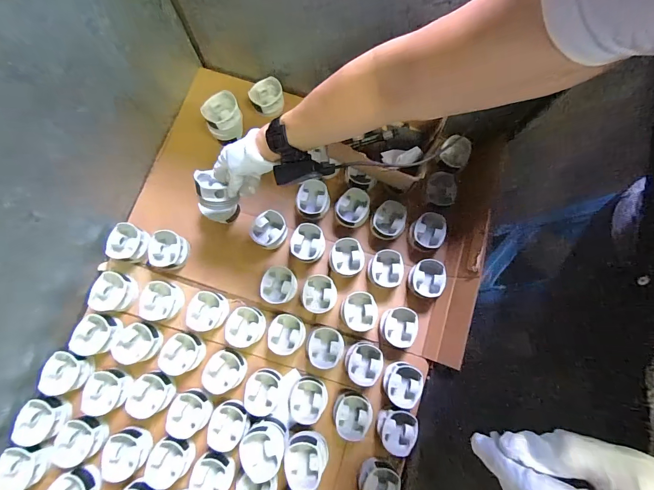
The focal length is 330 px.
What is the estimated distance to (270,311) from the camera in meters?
0.692

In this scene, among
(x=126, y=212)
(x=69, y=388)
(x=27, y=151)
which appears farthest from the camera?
(x=126, y=212)

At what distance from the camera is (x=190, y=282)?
2.280ft

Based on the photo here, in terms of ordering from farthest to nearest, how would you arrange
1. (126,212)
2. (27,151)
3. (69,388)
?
1. (126,212)
2. (69,388)
3. (27,151)

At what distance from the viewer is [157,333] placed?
0.655 metres

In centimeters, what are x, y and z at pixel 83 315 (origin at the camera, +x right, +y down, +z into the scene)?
(-48.2, 13.9, 65.1)

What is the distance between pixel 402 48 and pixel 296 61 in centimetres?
46.9

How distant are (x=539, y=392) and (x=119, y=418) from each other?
0.773 meters

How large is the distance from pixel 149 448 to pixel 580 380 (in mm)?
761

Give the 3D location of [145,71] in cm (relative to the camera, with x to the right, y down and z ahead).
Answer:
(-36.0, -34.5, 65.1)

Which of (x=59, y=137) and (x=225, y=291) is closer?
(x=59, y=137)

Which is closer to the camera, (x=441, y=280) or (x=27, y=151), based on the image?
(x=27, y=151)

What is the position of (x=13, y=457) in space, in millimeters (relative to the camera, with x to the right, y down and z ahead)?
(-564, 383, 591)

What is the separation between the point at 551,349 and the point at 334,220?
46.4cm

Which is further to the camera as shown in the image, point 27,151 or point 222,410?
point 222,410

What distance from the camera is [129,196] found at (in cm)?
72.1

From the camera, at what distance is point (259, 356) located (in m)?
0.678

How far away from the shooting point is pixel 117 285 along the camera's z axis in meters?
0.663

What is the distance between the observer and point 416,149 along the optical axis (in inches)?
25.19

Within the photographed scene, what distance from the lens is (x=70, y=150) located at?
1.836 feet

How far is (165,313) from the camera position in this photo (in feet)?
2.142

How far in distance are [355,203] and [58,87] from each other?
0.536 meters

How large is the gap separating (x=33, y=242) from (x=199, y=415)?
42.0 centimetres
